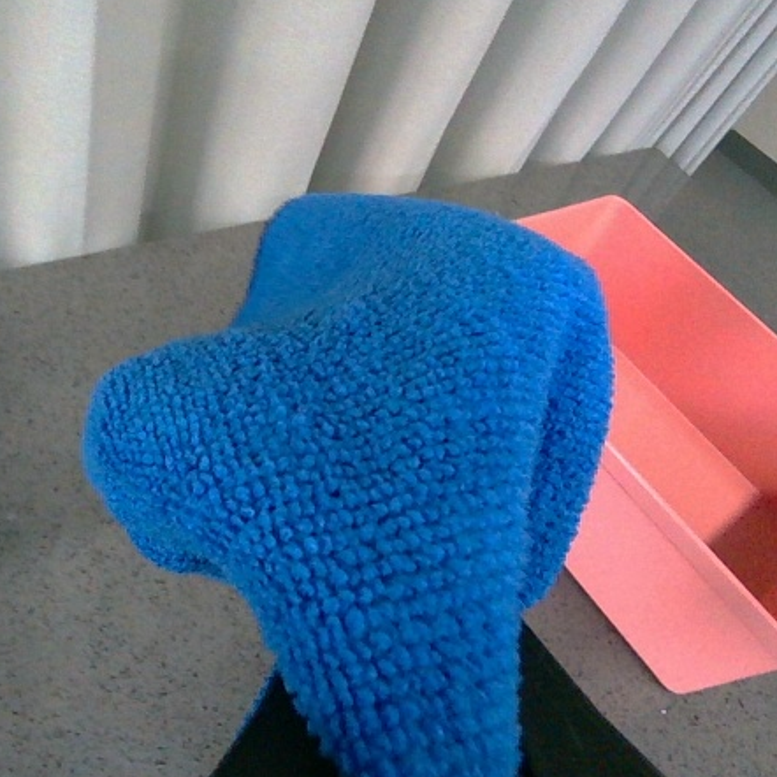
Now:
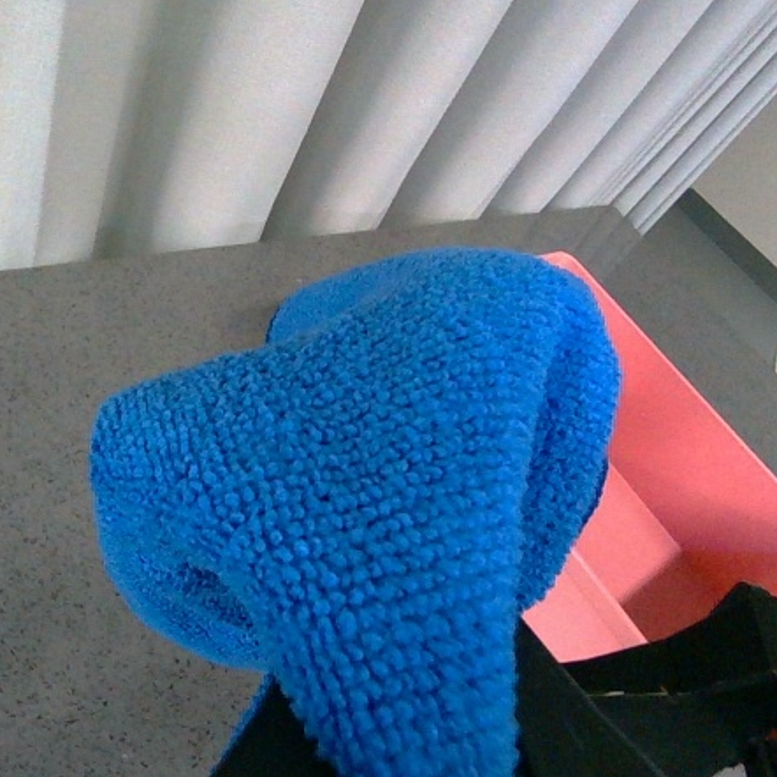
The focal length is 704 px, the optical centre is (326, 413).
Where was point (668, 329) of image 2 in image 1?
[726, 269]
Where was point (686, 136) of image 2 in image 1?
[732, 65]
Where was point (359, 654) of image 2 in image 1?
on the gripper
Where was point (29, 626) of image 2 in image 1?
[114, 604]
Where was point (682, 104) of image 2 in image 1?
[727, 31]
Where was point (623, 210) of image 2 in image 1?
[666, 151]
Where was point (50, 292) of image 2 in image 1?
[100, 278]
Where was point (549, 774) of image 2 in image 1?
on the gripper
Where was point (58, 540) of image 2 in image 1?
hidden
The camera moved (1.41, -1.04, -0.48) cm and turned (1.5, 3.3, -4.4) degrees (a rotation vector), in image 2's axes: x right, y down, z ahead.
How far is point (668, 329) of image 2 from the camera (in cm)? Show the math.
In image 1: (726, 269)
Lens distortion: small
Without the rotation = (726, 269) rotated by (-1.5, -3.3, 4.4) degrees = (681, 321)
Parallax in x = 681 - 668 = 13 px
Pixels from centre = 681 - 326 = 355 px
Depth = (focal length * move right - pixels from centre * move ahead) / parallax = (704 * 1.41 - 355 * (-0.48)) / 13 = (992.64 - (-170.4)) / 13 = 1163.04 / 13 = 89.5 cm
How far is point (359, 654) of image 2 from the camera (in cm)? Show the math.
In image 1: it moves with the camera, so can't triangulate
Estimated depth ~ 6.3 cm
